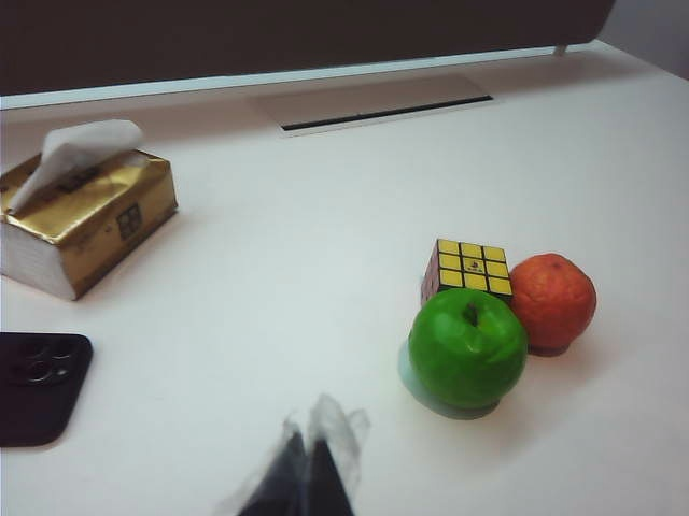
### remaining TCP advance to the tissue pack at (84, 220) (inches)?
10.6 in along the approach axis.

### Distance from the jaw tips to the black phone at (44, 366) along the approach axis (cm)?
18.2 cm forward.

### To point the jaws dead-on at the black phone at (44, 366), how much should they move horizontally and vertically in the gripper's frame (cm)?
It's 19.6 cm to the left and 13.9 cm down.

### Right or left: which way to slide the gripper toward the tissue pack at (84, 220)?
My answer: left.

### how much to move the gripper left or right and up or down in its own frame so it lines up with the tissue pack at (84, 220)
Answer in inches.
To center the tissue pack at (84, 220) on the tool axis, the gripper moves 7.6 in to the left and 2.9 in down.

